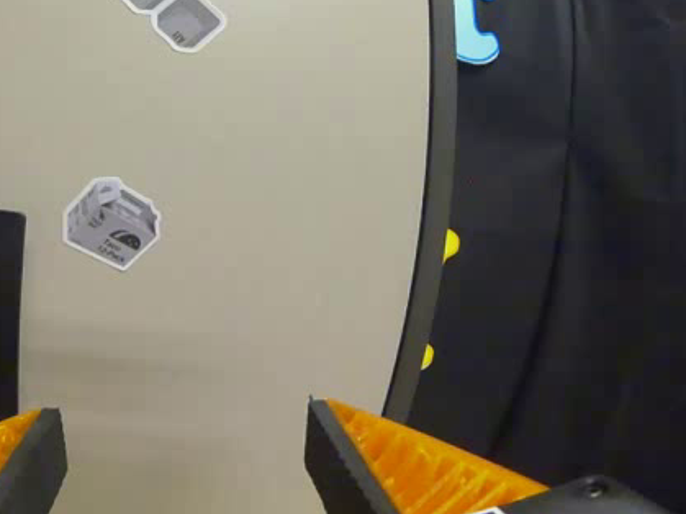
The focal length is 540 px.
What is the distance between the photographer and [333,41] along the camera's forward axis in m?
0.28

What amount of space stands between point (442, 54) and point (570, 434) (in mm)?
1038

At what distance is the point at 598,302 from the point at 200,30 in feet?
3.39

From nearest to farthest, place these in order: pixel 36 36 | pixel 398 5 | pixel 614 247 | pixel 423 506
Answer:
pixel 423 506 < pixel 36 36 < pixel 398 5 < pixel 614 247

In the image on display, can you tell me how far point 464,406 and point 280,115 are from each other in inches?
40.50

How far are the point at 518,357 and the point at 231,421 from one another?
99.8 centimetres

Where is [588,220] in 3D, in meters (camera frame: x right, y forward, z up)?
(0.553, 1.073, 0.065)

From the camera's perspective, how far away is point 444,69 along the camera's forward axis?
303 millimetres

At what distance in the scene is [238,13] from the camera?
0.846ft

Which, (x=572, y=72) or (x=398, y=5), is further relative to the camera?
(x=572, y=72)

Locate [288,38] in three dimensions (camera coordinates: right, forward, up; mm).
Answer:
(-25, 270, 138)

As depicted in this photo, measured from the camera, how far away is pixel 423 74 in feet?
0.98

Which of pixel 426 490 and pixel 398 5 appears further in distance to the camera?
pixel 398 5

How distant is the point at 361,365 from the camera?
31.6cm

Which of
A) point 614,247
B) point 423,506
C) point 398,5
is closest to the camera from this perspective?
point 423,506

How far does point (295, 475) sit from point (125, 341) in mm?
152

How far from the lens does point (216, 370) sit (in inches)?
11.33

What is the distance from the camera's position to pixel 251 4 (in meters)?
0.26

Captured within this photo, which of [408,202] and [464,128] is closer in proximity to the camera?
[408,202]

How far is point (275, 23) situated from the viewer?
0.27 m

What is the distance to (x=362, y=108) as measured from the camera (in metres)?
0.29

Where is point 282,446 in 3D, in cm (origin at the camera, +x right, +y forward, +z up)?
(-2.9, 31.0, -13.5)

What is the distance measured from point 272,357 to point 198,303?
0.06m
